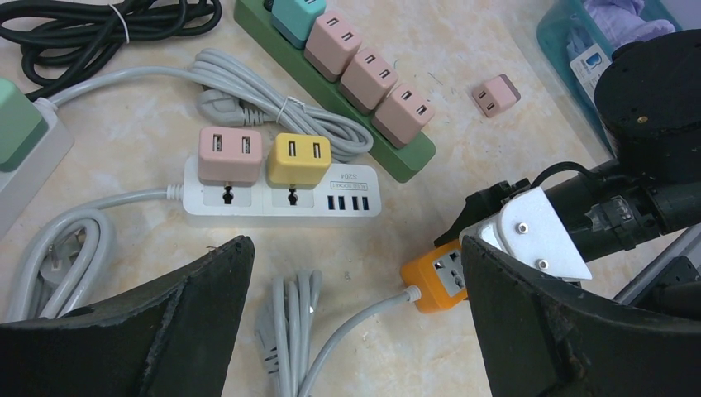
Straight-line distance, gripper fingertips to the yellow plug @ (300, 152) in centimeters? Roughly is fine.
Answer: about 12 cm
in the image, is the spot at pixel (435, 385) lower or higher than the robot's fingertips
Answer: lower
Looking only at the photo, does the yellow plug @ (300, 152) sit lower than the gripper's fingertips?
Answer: no
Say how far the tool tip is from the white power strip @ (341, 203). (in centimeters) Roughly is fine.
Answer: about 15 cm
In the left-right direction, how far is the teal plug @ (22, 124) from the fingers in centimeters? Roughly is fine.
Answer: left by 20 cm
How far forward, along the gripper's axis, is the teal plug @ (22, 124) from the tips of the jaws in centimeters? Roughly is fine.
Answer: about 9 cm
